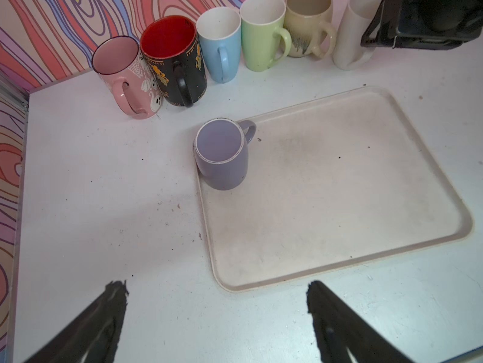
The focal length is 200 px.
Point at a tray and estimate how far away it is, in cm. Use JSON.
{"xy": [333, 195], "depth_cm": 33.3}
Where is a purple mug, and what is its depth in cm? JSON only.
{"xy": [223, 164], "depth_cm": 28.4}
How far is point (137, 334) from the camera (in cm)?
30.1
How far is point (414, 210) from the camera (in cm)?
30.9
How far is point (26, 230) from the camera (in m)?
0.386
